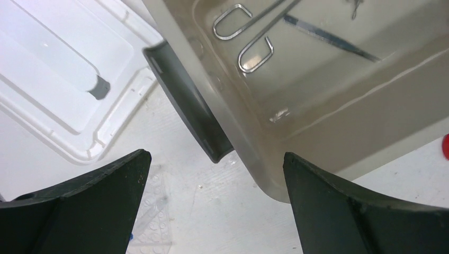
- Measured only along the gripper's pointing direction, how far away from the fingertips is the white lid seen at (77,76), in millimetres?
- Around 164 millimetres forward.
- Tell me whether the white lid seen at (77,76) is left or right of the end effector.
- The white lid seen at (77,76)? left.
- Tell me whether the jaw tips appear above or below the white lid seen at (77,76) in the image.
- The jaw tips appear below the white lid seen at (77,76) in the image.
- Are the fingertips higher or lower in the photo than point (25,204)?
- The fingertips are higher in the photo.
